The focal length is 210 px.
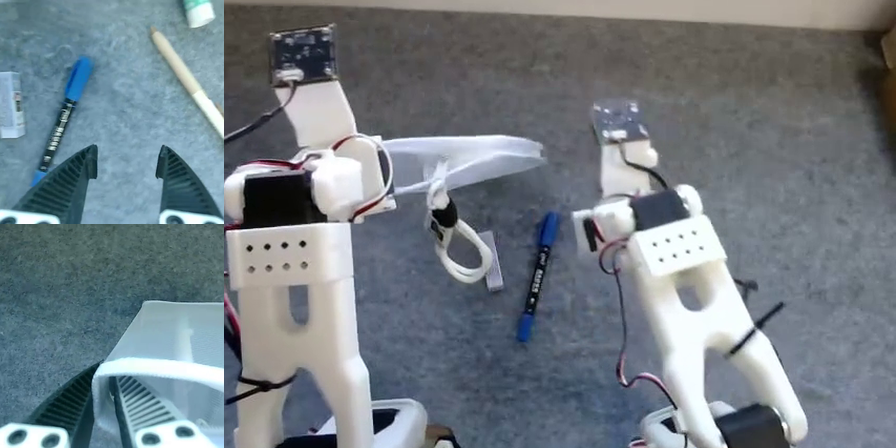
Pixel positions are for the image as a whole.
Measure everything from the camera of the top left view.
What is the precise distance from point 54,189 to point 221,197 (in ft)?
0.569

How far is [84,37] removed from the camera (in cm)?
19.6

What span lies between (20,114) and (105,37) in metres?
0.106

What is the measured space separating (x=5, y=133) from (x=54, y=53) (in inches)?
3.40

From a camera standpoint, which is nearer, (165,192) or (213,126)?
(165,192)

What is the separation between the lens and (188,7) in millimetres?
179

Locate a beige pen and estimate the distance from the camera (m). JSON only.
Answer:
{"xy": [197, 100], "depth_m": 0.187}

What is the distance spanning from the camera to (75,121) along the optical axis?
0.202m

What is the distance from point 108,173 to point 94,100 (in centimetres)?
7.2

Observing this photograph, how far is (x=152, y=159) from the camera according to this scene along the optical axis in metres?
0.200

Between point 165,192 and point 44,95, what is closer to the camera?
point 165,192

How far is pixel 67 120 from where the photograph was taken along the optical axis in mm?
197

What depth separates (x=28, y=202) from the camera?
82mm

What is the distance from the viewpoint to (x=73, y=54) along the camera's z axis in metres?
0.198

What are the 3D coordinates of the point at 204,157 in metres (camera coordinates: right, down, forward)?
(0.087, 0.043, 0.197)

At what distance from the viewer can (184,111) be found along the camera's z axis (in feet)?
0.638

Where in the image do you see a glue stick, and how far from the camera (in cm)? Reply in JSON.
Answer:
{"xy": [197, 10], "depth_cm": 17.4}

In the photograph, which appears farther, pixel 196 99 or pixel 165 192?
pixel 196 99

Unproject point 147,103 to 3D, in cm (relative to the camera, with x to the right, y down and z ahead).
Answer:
(3.3, -0.9, 19.6)
